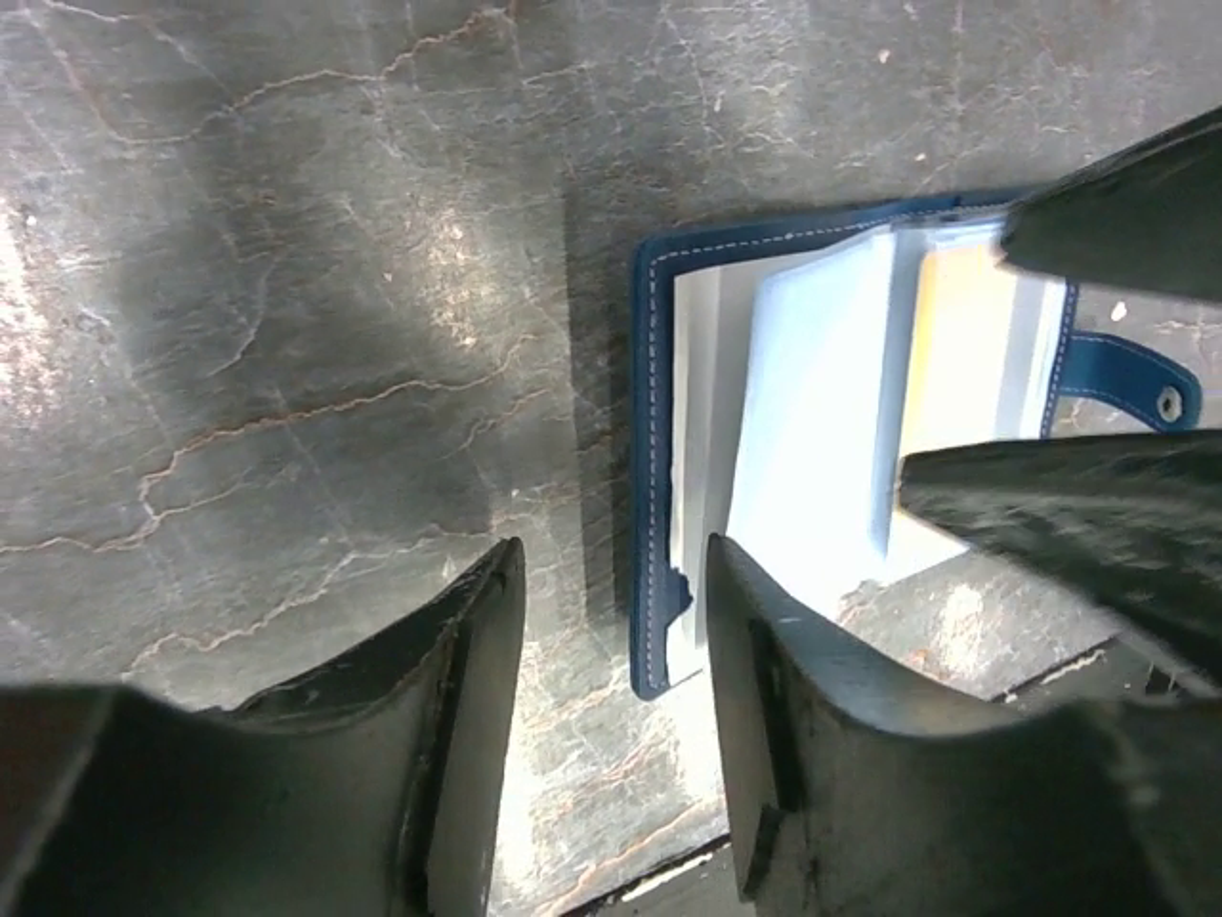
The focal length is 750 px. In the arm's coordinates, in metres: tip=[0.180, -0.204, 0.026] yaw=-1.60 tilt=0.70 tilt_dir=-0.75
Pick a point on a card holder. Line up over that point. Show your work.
Card holder: pixel (1100, 367)
Spot straight below the gripper: (572, 524)
Offset right in the image ≈ 0.176 m
Offset up in the image ≈ 0.017 m
Image right, in the arm's axes = (cos(yaw), sin(yaw)) = (cos(-1.60), sin(-1.60)) = (-0.029, -1.000)
Image up, in the arm's axes = (-sin(yaw), cos(yaw)) = (1.000, -0.029)
Move = offset right × image right + offset up × image up = 0.176 × (-0.029, -1.000) + 0.017 × (1.000, -0.029) = (0.012, -0.176) m
Goal = tip + move = (0.180, -0.204) + (0.012, -0.176) = (0.192, -0.380) m
Distance to move = √(0.012² + (-0.176)²) = 0.176 m
Lined up before the move (within 0.02 m)? 0.176 ≥ 0.02, so no
